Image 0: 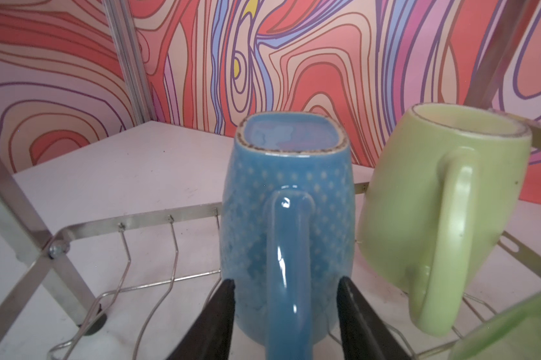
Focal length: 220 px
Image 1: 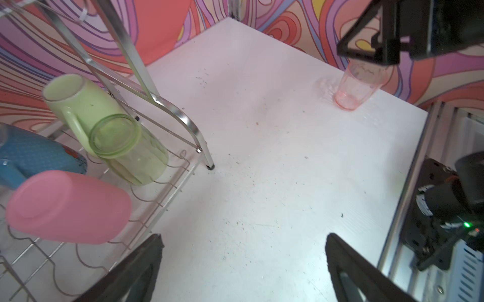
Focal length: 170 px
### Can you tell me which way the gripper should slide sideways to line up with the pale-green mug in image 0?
Right

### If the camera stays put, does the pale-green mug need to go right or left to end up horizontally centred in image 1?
Right

